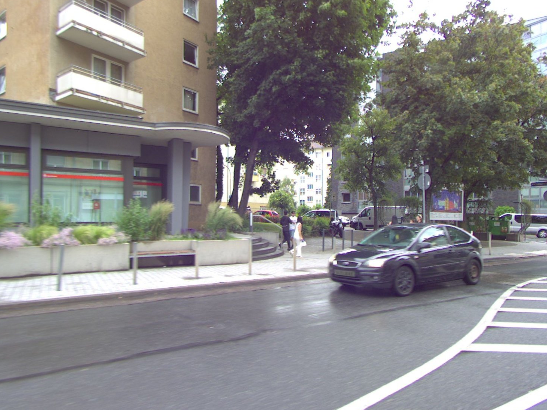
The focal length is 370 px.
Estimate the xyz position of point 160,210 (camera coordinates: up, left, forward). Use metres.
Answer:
(-0.16, 3.63, 11.72)

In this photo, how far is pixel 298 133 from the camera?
77.3 ft

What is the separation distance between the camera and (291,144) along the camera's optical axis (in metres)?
22.5

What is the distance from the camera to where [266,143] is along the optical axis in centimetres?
2149

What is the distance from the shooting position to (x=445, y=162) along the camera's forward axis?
17.7 m

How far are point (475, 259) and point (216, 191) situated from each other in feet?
62.9

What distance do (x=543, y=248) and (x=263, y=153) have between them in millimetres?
15277

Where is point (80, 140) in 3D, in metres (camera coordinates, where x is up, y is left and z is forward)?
(2.27, 7.08, 13.37)

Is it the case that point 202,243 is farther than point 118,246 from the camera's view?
Yes

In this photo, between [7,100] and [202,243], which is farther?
[7,100]

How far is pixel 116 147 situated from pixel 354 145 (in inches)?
796

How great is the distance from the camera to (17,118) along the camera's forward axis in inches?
485

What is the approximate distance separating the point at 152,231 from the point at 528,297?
9848mm

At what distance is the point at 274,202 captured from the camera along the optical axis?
52.3 meters

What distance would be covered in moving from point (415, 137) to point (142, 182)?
12492 mm

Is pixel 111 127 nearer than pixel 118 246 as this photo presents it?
No

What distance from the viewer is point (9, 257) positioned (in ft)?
29.0

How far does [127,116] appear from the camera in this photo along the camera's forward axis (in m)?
13.4

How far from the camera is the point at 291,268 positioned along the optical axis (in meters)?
10.6

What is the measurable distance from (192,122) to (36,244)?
6779 millimetres

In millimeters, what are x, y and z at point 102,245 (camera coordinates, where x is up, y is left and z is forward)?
(-1055, 4651, 9934)

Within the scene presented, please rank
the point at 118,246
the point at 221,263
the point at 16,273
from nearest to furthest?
the point at 16,273, the point at 118,246, the point at 221,263

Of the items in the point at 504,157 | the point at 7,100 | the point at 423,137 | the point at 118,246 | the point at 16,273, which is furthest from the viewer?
the point at 504,157
